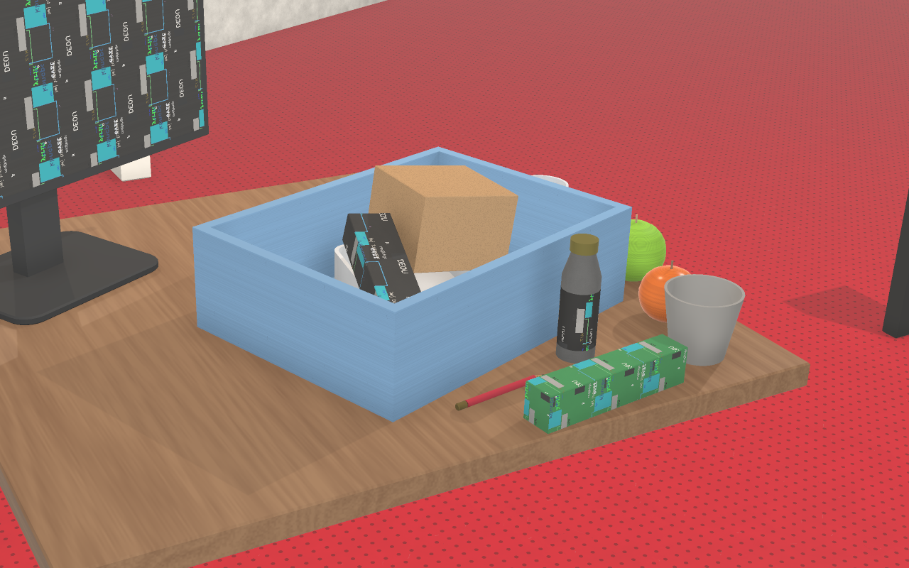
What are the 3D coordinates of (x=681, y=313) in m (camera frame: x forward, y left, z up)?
(1.409, -0.242, -0.031)

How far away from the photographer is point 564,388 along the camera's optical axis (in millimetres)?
1287

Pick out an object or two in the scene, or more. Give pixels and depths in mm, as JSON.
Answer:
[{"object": "bottle", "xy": [579, 301], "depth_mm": 1399}, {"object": "box", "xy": [603, 383], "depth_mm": 1315}]

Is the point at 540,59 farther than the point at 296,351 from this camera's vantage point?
Yes

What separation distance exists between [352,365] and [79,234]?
54.2 centimetres

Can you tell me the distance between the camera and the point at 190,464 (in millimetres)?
1218

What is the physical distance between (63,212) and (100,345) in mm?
2135

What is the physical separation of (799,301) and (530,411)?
6.392 ft

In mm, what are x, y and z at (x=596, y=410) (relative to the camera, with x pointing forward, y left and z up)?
(1323, -142, -126)

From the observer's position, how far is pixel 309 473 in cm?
121.1

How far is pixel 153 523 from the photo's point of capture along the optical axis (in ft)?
3.71

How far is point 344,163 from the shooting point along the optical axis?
3881mm

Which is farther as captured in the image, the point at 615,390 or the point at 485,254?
the point at 485,254

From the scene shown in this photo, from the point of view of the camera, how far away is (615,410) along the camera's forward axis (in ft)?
4.39

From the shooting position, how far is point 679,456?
8.045 ft

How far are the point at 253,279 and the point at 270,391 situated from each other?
0.398 ft

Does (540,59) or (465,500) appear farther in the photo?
(540,59)

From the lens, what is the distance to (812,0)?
6236mm
